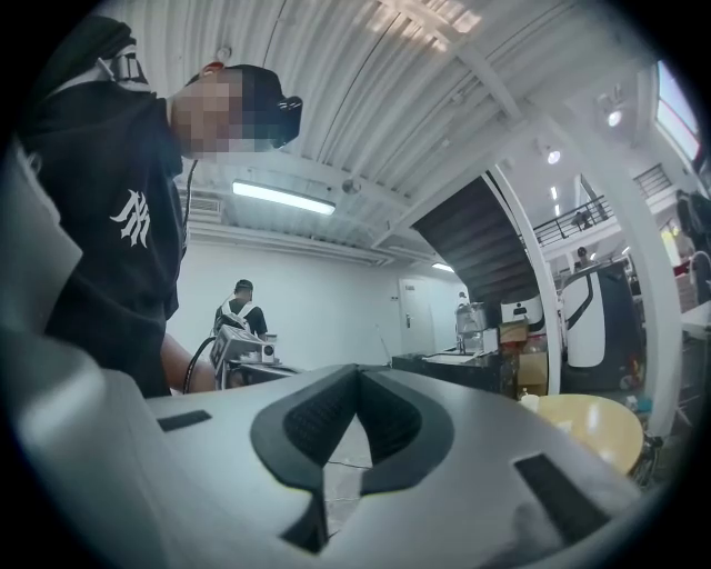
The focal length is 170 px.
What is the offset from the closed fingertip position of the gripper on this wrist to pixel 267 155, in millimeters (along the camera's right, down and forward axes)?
(-847, -1332, 1267)

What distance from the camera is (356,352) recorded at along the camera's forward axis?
2965 millimetres

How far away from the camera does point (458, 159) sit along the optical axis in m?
1.333

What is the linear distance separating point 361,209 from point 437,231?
3.997 feet

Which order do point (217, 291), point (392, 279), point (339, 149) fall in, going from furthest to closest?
1. point (392, 279)
2. point (217, 291)
3. point (339, 149)

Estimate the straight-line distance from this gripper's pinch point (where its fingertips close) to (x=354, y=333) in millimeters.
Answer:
3113

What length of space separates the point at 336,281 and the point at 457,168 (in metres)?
2.619

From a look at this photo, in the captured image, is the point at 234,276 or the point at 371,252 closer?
the point at 234,276

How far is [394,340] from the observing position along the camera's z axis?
10.953 feet

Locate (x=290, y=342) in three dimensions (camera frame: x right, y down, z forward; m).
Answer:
(-1.004, 1.006, 2.606)

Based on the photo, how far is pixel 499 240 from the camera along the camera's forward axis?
195.6 centimetres

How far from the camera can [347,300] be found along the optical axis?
127.49 inches

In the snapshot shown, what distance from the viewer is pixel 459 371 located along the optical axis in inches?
32.37

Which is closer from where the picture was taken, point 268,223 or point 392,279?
point 268,223

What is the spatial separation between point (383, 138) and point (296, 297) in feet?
8.598

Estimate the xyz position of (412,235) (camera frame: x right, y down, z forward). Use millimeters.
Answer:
(1039, -795, 2747)

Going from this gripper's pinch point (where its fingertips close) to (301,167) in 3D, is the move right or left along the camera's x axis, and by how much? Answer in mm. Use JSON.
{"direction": "left", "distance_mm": 512}

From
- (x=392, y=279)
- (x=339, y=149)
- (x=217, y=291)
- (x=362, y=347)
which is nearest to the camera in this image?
(x=339, y=149)

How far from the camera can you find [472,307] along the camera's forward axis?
2.050 m

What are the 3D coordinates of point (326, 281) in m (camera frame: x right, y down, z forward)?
(-0.490, 0.003, 3.199)

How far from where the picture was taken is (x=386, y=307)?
3518 millimetres

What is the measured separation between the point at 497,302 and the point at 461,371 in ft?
5.184

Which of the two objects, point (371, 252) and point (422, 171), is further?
point (371, 252)

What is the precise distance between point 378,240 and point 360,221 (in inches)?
16.84

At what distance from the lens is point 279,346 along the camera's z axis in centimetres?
252.0

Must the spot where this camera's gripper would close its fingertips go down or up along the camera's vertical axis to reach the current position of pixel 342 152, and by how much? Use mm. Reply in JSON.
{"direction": "up", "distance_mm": 1396}

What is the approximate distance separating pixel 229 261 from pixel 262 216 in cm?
106.4
